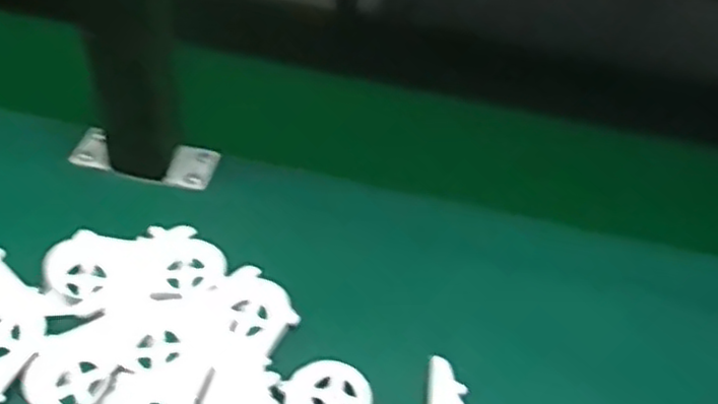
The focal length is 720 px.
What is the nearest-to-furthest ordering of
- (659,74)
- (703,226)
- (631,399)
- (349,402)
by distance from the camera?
(349,402) < (631,399) < (703,226) < (659,74)

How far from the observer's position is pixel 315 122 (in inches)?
24.57

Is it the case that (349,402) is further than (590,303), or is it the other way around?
(590,303)

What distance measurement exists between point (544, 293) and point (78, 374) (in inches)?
13.81

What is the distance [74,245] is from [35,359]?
0.078 m

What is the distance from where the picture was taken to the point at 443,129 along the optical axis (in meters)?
0.631

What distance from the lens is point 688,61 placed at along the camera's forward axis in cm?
127.1

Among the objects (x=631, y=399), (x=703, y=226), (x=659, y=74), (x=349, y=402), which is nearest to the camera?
(x=349, y=402)

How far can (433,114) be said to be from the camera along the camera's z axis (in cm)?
63.8

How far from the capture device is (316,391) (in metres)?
0.412

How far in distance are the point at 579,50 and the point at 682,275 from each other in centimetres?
86.0

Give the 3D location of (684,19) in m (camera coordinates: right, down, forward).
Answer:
(0.560, -0.314, 1.241)

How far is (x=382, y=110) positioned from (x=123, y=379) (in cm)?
32.4

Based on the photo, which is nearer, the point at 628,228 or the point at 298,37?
the point at 628,228

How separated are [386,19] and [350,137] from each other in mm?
767

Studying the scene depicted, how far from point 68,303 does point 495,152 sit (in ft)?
1.200

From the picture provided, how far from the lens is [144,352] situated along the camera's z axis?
43.0 cm

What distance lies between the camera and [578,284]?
1.862 ft

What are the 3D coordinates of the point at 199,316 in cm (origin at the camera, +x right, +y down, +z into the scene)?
(-10.0, 7.1, 44.8)

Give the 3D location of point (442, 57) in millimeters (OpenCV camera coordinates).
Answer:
(159, -278, 1369)

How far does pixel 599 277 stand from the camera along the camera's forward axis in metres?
0.563

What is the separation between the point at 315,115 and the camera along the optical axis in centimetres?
62.4

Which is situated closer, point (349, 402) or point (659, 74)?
point (349, 402)
